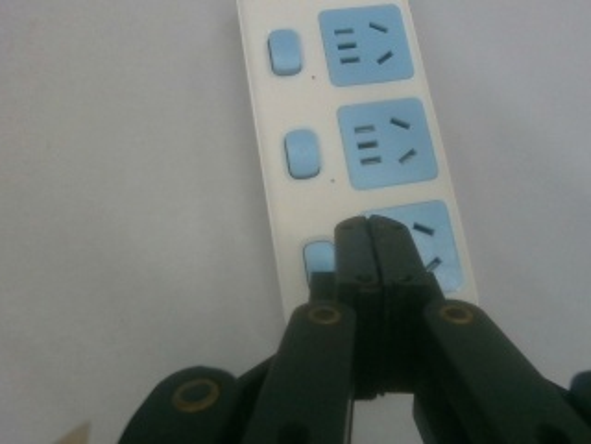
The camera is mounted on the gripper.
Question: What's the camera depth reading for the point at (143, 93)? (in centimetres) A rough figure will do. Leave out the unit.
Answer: 18

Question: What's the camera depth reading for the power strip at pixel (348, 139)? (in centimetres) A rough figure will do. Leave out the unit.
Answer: 15

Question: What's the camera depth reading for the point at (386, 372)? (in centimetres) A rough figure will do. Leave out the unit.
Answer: 8

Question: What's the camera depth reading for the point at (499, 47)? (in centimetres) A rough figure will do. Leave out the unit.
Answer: 19

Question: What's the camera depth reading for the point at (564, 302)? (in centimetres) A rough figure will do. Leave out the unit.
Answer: 17

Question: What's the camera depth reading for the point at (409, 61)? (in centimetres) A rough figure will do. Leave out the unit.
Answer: 16

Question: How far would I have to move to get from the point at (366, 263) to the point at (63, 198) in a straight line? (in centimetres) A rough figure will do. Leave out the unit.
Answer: 14

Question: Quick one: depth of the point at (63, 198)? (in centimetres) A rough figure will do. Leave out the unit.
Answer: 17

